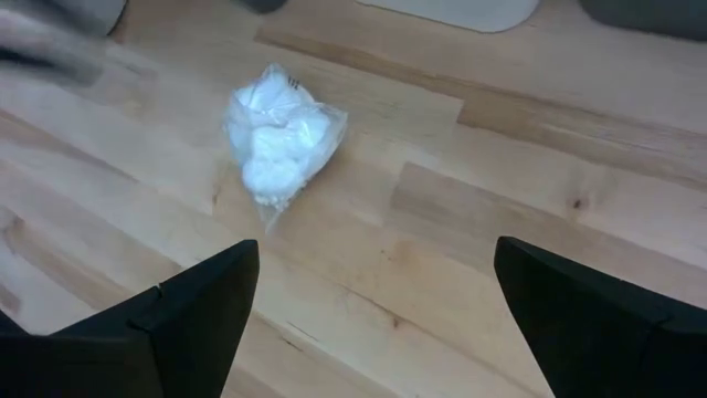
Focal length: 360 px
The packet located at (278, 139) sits 8 inches from the camera.
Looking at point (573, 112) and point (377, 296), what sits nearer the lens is point (573, 112).
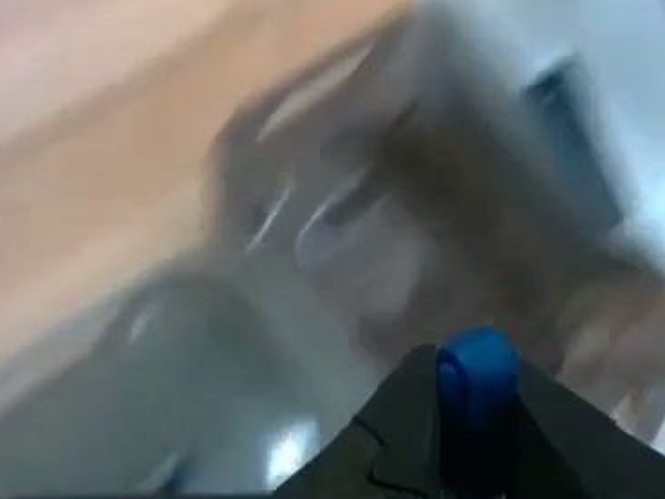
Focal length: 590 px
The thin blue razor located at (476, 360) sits 3 inches from the camera.
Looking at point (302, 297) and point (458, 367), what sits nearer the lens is point (458, 367).
